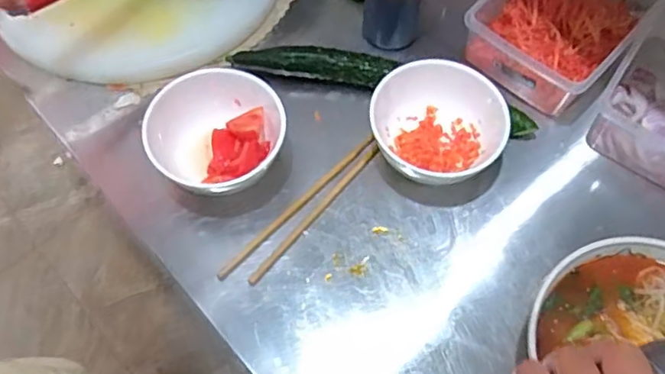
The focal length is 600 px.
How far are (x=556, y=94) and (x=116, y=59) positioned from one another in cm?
49.9

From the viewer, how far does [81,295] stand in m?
1.412

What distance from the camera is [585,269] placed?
518 millimetres

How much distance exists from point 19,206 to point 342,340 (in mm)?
1273

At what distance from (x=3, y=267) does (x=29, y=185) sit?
24.2 centimetres

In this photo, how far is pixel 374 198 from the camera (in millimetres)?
633

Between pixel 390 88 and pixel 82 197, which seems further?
pixel 82 197

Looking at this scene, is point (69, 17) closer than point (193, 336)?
Yes

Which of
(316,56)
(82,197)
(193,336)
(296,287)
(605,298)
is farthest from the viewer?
(82,197)

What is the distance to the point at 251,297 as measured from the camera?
0.575 m

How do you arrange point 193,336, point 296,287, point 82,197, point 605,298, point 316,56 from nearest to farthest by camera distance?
point 605,298, point 296,287, point 316,56, point 193,336, point 82,197

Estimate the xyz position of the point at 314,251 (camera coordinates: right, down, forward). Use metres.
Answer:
(-0.018, 0.064, 0.595)

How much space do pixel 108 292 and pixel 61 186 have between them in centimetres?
35.0

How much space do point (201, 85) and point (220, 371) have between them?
90.7 cm

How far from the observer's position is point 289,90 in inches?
27.60

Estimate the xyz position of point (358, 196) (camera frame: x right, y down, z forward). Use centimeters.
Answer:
(2.7, 1.0, 63.3)

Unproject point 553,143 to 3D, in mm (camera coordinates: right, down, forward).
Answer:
(249, -49, 671)

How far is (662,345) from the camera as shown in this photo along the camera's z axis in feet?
1.185

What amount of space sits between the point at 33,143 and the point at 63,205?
0.805 feet

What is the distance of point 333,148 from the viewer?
69.1cm

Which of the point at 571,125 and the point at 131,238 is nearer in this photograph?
the point at 571,125

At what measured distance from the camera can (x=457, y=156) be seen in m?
0.632

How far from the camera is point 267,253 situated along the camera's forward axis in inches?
23.35
